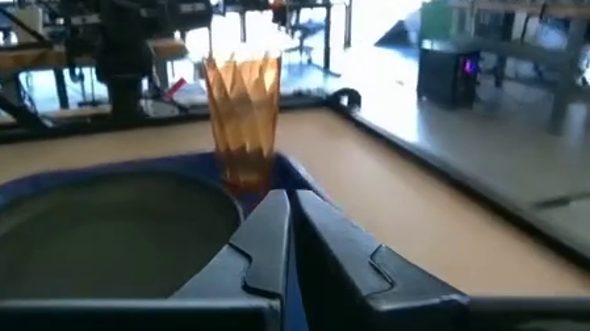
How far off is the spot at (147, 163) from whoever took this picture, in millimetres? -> 557 millimetres
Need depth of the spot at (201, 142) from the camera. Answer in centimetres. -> 68.8 centimetres
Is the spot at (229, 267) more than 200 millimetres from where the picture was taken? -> nope
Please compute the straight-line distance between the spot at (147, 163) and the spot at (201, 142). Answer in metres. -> 0.143 metres
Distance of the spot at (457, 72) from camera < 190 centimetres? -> nope
